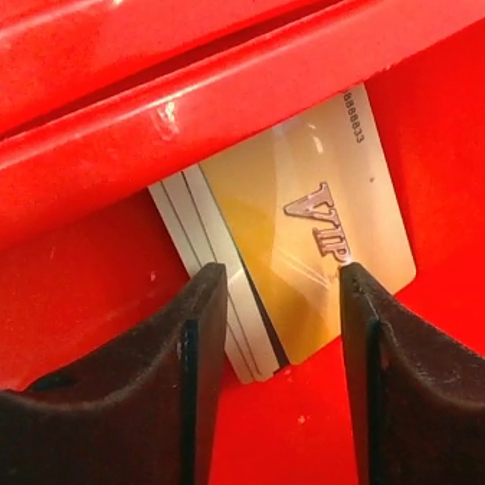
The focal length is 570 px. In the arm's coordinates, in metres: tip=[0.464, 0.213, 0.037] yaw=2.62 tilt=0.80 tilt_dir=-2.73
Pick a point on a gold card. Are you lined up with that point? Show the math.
Gold card: pixel (304, 197)
Going straight down, the gripper lands at: (261, 259)
Offset right in the image: about 0.015 m
Offset up in the image: about 0.017 m
Image right, in the arm's axes = (cos(yaw), sin(yaw)) = (cos(2.62), sin(2.62)) = (-0.867, 0.498)
Image up, in the arm's axes = (-sin(yaw), cos(yaw)) = (-0.498, -0.867)
Move = offset right * image right + offset up * image up = 0.015 * (-0.867, 0.498) + 0.017 * (-0.498, -0.867) = (-0.021, -0.007) m
New position = tip + move = (0.464, 0.213) + (-0.021, -0.007) = (0.443, 0.206) m
Length of the move = sqrt((-0.021)^2 + (-0.007)^2) = 0.022 m
Lined up (within 0.02 m)? 0.022 >= 0.02, so no
